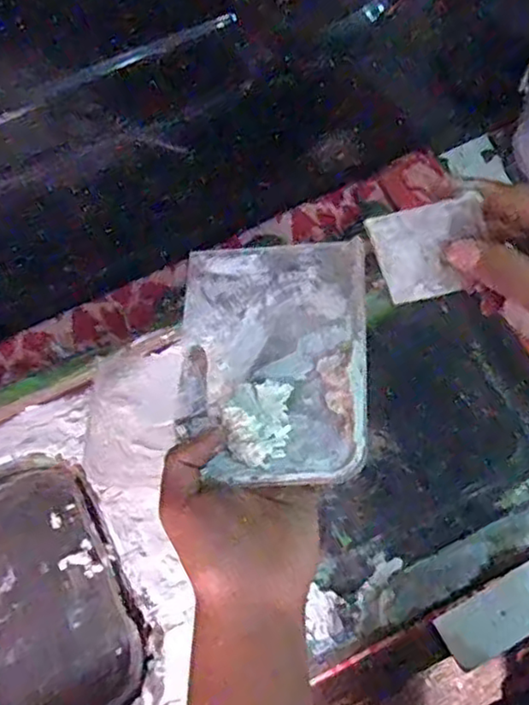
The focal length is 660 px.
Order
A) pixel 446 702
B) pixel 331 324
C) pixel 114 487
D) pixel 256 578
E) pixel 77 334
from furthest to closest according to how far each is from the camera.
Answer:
1. pixel 446 702
2. pixel 77 334
3. pixel 114 487
4. pixel 331 324
5. pixel 256 578

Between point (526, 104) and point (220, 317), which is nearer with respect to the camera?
point (220, 317)

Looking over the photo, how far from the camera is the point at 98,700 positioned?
59.3 centimetres

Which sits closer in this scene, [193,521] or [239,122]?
[193,521]

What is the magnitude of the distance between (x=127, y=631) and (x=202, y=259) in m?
0.371

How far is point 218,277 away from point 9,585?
407 millimetres

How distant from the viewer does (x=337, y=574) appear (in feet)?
2.028

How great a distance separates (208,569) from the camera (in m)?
0.336

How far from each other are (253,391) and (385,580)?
327mm

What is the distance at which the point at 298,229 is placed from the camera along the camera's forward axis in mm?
848

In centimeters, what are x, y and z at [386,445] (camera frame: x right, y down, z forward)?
(12.5, 9.5, 66.9)

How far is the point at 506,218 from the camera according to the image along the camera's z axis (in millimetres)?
311

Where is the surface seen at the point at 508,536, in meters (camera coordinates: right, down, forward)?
(0.232, 0.175, 0.620)

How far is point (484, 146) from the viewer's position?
2.954 feet

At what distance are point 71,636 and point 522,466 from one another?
465mm

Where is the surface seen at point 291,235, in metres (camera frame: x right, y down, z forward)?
(0.035, -0.151, 0.848)

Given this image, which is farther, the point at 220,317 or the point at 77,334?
the point at 77,334

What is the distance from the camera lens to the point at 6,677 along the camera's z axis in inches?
23.94

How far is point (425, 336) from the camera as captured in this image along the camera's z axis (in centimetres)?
69.2

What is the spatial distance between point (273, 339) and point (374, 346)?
31.0 centimetres

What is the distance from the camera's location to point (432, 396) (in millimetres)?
678

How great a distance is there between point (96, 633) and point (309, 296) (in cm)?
41.3

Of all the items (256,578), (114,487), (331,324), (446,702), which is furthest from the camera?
(446,702)
